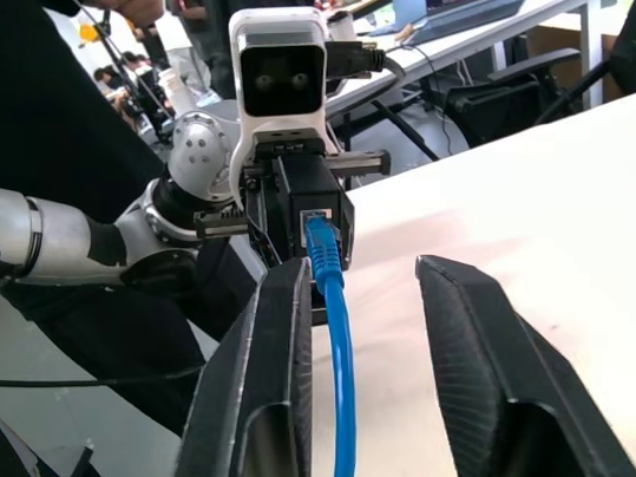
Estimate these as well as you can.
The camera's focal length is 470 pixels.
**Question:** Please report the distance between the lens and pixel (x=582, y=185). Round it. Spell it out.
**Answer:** forty-six centimetres

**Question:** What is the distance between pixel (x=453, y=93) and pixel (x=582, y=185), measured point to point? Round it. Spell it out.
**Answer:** eighty-four centimetres

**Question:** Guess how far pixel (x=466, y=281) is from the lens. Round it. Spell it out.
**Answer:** eight centimetres

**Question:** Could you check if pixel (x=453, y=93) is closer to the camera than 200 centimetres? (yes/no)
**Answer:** yes

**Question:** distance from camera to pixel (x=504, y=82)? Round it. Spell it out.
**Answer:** one hundred nineteen centimetres

